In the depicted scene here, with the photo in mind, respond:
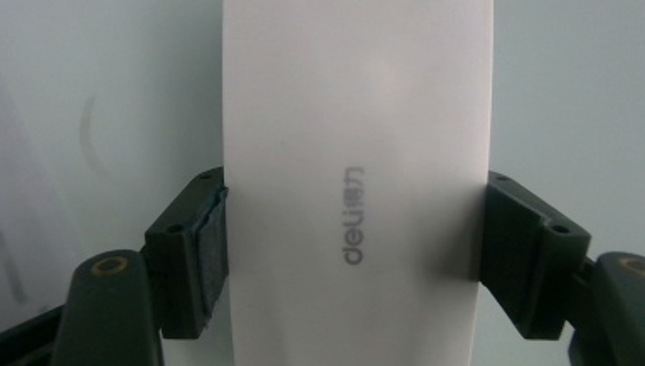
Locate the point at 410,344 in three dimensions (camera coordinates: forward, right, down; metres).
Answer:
(0.092, 0.022, 0.041)

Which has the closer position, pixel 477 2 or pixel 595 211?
pixel 477 2

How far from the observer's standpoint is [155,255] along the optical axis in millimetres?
68

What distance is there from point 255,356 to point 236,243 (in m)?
0.031

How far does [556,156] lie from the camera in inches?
6.53

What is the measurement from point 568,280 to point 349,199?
0.047m

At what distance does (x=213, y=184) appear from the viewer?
0.088 m

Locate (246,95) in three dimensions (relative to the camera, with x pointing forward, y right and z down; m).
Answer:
(0.086, -0.018, -0.021)

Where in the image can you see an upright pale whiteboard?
(578, 81)

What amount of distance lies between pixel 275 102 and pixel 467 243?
5.8cm

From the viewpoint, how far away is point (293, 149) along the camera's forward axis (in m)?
0.087

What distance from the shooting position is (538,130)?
6.46 inches

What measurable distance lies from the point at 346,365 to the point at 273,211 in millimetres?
44

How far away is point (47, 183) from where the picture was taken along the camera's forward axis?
0.119 m

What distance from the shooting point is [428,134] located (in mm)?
86

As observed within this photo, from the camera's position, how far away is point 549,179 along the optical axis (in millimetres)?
167

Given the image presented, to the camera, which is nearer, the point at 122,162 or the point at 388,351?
the point at 388,351
